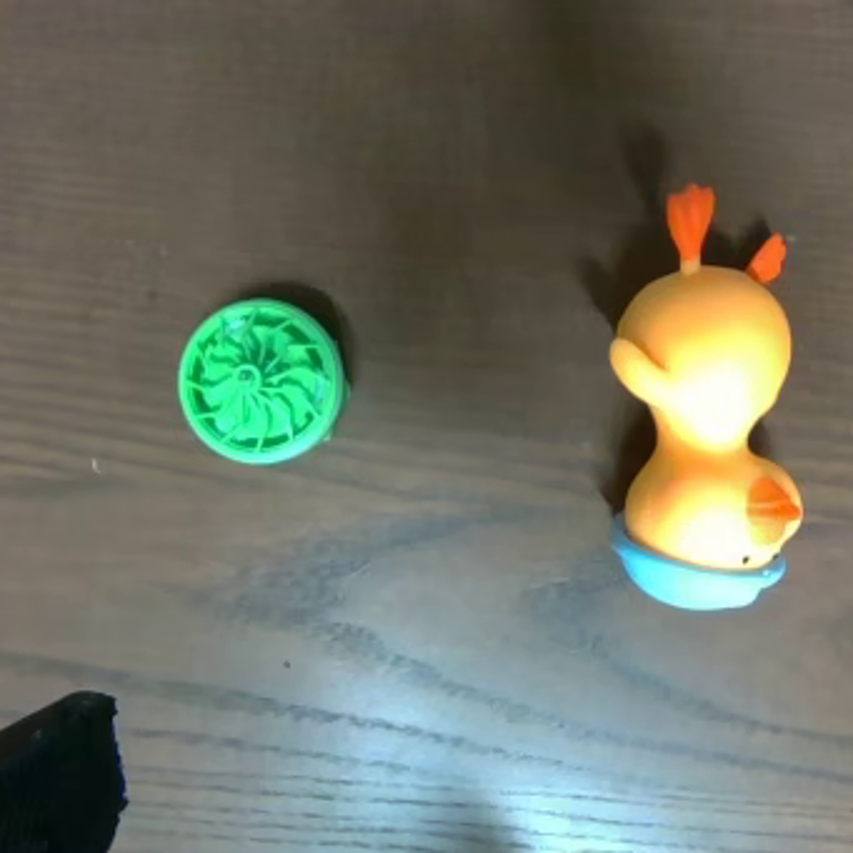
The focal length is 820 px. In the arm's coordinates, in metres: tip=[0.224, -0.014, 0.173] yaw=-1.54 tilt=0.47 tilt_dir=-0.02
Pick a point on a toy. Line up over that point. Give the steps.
Toy: at (709, 521)
Where the gripper would land: (481, 558)
Gap right in the image ≈ 0.065 m
Gap up in the image ≈ 0.017 m
Image right, in the arm's axes = (cos(yaw), sin(yaw)) = (cos(-1.54), sin(-1.54)) = (0.031, -1.000)
Image up, in the arm's axes = (-sin(yaw), cos(yaw)) = (1.000, 0.031)
Move = gap right × image right + gap up × image up = 0.065 × (0.031, -1.000) + 0.017 × (1.000, 0.031) = (0.019, -0.064) m
New position = tip + move = (0.224, -0.014) + (0.019, -0.064) = (0.243, -0.078) m
Length of the move = √(0.019² + (-0.064)²) = 0.067 m
Lined up to begin with (within 0.02 m)? 0.067 ≥ 0.02, so no
